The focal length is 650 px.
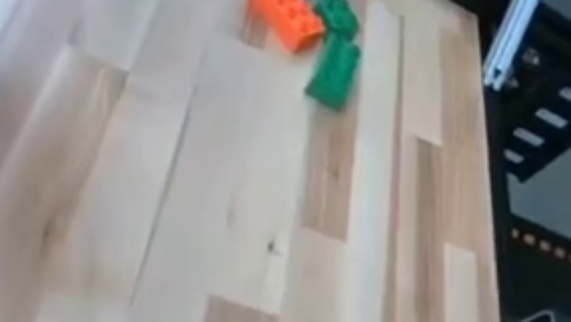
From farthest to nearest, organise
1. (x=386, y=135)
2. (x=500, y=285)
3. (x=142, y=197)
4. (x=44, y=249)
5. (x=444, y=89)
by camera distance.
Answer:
(x=444, y=89) > (x=386, y=135) > (x=500, y=285) > (x=142, y=197) > (x=44, y=249)

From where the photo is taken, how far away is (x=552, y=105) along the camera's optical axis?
792 millimetres

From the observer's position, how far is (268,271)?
1.381ft

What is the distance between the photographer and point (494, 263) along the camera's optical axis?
519 mm

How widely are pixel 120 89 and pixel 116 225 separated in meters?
0.105

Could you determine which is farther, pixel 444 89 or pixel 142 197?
pixel 444 89

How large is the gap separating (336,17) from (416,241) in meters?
0.215

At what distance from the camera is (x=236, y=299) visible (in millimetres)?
399

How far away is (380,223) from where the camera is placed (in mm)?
489

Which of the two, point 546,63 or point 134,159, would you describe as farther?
point 546,63

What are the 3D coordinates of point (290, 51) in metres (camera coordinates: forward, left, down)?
(0.553, -0.006, -0.089)

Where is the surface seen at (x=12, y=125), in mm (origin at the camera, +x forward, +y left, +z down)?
(405, 159, -19)

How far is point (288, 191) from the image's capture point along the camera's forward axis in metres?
0.467

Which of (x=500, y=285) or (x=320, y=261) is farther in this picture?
(x=500, y=285)

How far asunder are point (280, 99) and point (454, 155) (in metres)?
0.171

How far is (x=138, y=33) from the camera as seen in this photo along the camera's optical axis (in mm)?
492

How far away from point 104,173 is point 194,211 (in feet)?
0.192

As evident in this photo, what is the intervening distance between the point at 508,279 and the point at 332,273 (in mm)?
170

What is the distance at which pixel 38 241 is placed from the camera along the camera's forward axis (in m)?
0.369

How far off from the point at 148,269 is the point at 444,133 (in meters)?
0.314

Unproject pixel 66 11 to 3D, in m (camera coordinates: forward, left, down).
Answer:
(0.474, 0.146, -0.100)

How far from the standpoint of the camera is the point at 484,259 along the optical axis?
516 millimetres

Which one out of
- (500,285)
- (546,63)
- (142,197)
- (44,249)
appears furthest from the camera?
(546,63)
